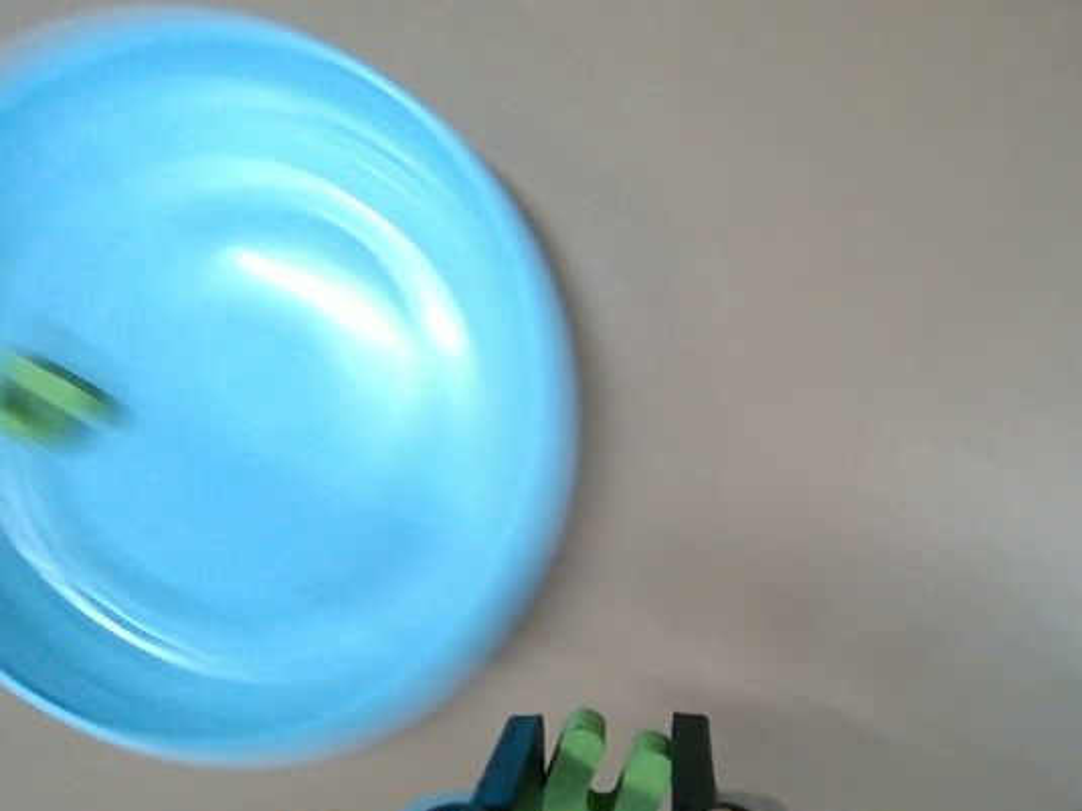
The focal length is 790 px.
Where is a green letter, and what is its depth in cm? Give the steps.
Location: (51, 395)
Endpoints: (41, 444), (61, 368)
Size in the image = sqrt((61 - 41)^2 + (444 - 368)^2) = 79 px
Actual size: about 2.4 cm
Depth = focal length * actual size / size in the image = 790 * 2.4 / 79 = 24.0 cm
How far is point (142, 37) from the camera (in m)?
0.204
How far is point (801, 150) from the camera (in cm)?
22.3
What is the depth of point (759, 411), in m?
0.230
